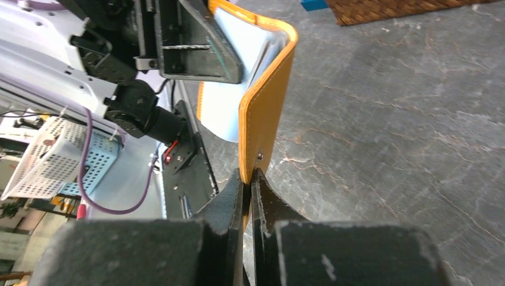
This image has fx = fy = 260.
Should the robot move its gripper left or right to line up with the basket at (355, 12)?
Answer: Right.
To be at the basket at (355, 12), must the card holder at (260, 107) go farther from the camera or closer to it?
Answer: Farther.
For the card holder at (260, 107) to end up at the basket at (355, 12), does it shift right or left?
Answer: Right.
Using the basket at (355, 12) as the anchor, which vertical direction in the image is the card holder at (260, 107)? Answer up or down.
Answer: Down.
